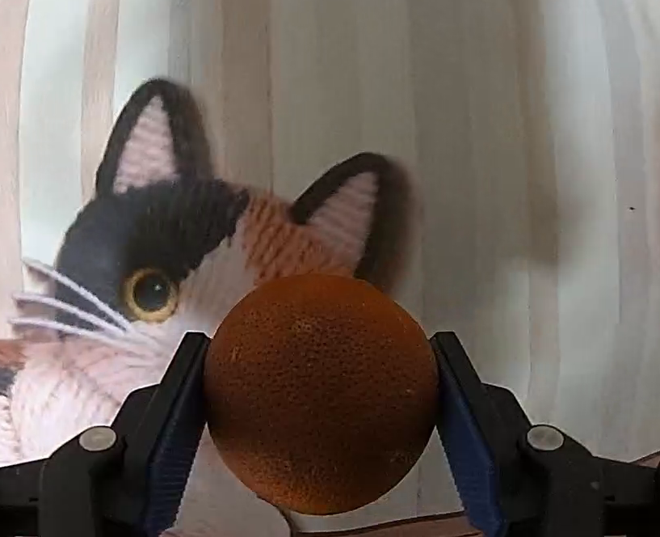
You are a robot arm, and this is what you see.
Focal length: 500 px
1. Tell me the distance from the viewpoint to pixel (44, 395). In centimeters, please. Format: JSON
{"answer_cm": 14.0}
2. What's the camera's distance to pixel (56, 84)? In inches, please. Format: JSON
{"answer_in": 5.1}
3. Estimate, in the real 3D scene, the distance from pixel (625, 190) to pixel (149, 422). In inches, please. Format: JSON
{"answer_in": 6.7}
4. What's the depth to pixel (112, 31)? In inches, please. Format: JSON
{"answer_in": 5.1}
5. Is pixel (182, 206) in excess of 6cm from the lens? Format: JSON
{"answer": true}
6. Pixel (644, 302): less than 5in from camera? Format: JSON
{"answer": false}
